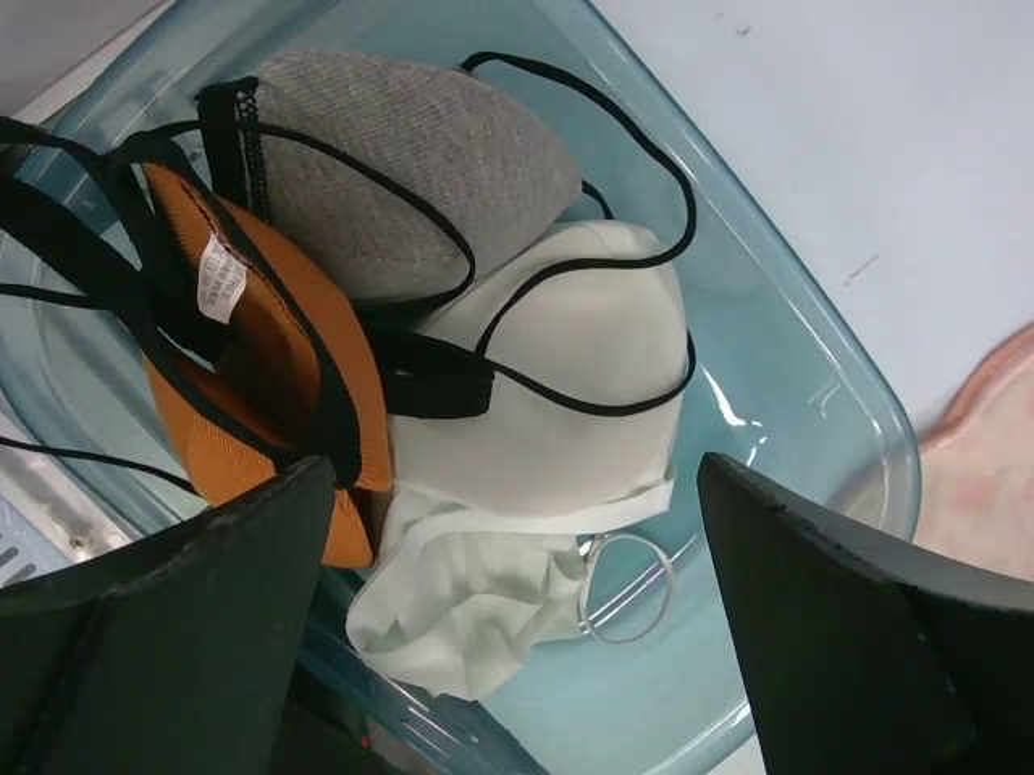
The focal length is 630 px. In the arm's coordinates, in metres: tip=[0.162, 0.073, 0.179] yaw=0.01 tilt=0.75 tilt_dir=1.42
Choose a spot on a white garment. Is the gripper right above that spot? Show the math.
White garment: pixel (469, 588)
Where the gripper would land: (474, 391)
Error right in the picture ≈ -0.003 m
Error up in the picture ≈ -0.101 m
Picture right, in the arm's axes = (cos(yaw), sin(yaw)) = (cos(0.01), sin(0.01)) = (1.000, 0.010)
Picture up, in the arm's axes = (-sin(yaw), cos(yaw)) = (-0.010, 1.000)
Move = error right × picture right + error up × picture up = -0.003 × (1.000, 0.010) + (-0.101) × (-0.010, 1.000) = (-0.002, -0.101) m
New position = tip + move = (0.162, 0.073) + (-0.002, -0.101) = (0.160, -0.028) m
Distance to move = √((-0.002)² + (-0.101)²) = 0.101 m
Lined up (within 0.02 m)? 0.101 ≥ 0.02, so no
